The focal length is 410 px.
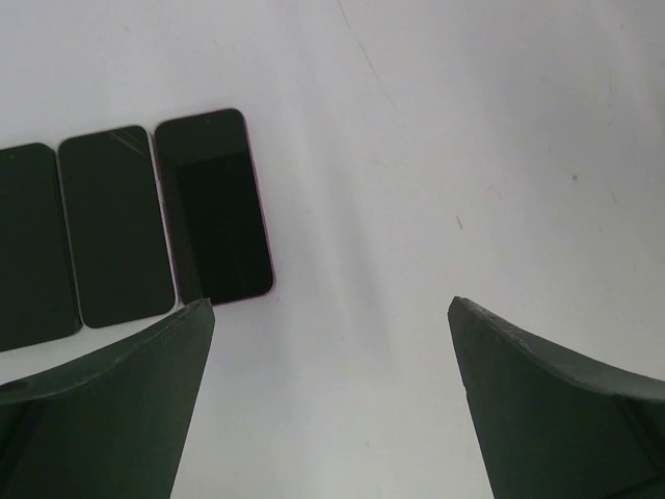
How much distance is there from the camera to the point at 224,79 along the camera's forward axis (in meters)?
0.329

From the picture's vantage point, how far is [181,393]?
0.119 m

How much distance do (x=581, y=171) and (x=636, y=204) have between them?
5.3 cm

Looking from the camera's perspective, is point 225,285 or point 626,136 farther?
point 626,136

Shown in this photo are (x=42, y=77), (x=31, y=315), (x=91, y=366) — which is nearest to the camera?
(x=91, y=366)

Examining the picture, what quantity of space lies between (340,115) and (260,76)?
7.3cm

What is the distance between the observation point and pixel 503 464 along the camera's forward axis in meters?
0.104

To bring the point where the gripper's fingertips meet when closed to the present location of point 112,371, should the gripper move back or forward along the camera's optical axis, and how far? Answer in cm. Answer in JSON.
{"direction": "back", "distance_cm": 6.6}

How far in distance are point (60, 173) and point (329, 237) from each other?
0.695 ft

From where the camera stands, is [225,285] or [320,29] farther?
[320,29]

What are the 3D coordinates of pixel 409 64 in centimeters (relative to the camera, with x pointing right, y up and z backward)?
(6.2, 15.7, -33.8)

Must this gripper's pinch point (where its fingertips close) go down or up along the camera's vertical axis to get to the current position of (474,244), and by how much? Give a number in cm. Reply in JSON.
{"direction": "up", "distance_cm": 2.4}

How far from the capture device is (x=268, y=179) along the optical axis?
32.0cm

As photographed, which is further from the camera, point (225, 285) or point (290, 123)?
point (290, 123)

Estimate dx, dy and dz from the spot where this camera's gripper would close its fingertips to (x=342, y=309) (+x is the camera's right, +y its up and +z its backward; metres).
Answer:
(0.007, -0.025, -0.160)

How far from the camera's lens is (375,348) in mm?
306

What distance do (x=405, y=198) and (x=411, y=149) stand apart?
0.041 meters

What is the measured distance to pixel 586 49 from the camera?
1.141 feet

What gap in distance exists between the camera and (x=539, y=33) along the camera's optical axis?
348 millimetres

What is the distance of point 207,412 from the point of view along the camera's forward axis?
29.5 cm

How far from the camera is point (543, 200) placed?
0.328 m

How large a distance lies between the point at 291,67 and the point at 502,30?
0.606ft

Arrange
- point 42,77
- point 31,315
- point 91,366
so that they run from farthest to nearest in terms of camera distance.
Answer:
point 42,77 → point 31,315 → point 91,366

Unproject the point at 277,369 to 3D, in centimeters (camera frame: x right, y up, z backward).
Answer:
(-4.3, -8.7, -30.1)

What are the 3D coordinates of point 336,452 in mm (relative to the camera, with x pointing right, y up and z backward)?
(0, -146, -295)

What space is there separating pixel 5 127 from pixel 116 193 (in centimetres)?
10.6

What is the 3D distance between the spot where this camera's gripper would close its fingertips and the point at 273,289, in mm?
165
